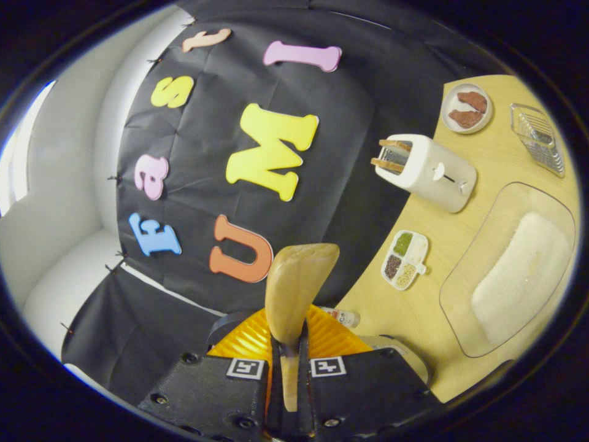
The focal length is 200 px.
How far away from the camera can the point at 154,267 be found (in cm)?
77.8

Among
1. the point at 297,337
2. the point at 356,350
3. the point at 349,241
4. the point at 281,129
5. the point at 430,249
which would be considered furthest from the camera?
the point at 349,241

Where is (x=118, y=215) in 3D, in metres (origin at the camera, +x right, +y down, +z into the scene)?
(-0.988, -0.042, 0.771)

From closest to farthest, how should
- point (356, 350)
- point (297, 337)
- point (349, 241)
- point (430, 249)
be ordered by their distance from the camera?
point (356, 350) < point (297, 337) < point (430, 249) < point (349, 241)

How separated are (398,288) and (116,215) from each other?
1.378 metres

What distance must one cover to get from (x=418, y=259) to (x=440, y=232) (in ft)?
0.311

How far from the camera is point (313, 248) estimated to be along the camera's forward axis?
0.300 ft

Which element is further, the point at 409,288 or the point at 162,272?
the point at 162,272

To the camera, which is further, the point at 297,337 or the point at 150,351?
the point at 150,351

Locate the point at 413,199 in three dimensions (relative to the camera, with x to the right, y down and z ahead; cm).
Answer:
(38.7, -7.9, 54.9)

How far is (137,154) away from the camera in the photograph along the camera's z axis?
2.352 ft

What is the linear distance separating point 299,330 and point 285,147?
671 mm

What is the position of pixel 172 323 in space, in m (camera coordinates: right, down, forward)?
(-0.641, 0.615, 0.756)

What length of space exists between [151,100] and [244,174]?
0.743 m

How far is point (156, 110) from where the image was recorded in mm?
638

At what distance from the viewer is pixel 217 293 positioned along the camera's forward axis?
2.546ft

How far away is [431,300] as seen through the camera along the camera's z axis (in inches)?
12.49

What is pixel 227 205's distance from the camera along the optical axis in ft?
2.471

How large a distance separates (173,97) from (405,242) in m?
1.135

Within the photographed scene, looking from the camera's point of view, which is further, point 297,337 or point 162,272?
point 162,272

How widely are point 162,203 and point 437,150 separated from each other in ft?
3.294

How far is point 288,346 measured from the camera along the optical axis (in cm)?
9.2

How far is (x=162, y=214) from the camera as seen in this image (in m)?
0.764
